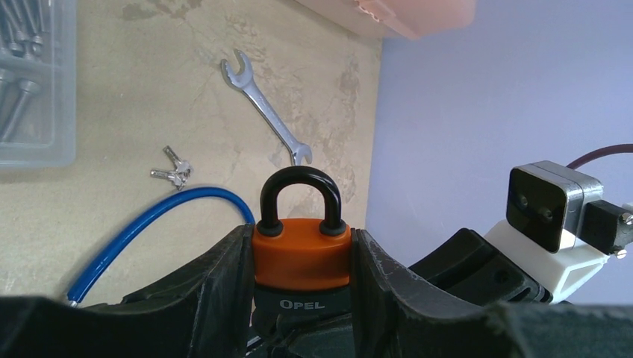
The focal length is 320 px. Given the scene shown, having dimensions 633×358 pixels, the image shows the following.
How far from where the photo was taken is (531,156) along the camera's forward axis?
64.4 cm

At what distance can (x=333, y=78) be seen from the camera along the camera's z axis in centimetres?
58.7

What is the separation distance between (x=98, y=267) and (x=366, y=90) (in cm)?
59.7

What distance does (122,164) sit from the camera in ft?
0.958

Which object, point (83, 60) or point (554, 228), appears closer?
point (554, 228)

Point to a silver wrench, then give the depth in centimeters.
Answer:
(265,108), 43.6 centimeters

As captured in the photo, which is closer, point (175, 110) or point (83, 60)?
point (83, 60)

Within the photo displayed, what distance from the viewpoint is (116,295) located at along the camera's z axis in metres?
0.300

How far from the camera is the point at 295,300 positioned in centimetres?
12.7

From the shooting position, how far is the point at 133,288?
0.314m

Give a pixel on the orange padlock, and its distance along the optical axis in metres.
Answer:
(301, 258), 0.124 metres

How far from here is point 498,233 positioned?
8.19 inches

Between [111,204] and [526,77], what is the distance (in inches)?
29.36

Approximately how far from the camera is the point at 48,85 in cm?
20.9

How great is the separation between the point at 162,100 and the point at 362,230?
27.2 cm

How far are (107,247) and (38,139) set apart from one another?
114mm

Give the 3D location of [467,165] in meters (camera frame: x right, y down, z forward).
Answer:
(0.324, -0.037, 0.708)

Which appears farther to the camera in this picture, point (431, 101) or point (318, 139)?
point (431, 101)

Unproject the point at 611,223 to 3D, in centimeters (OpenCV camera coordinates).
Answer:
(14.4, 2.1, 15.7)
